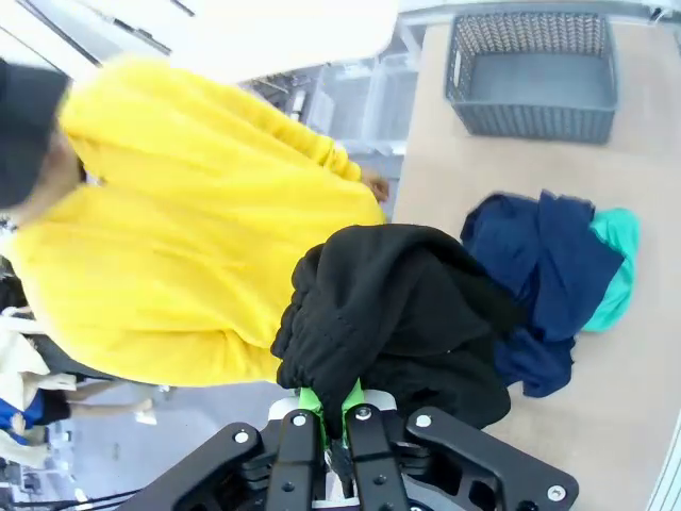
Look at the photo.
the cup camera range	not visible
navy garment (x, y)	(543, 277)
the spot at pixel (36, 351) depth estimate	145 cm
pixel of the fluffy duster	not found
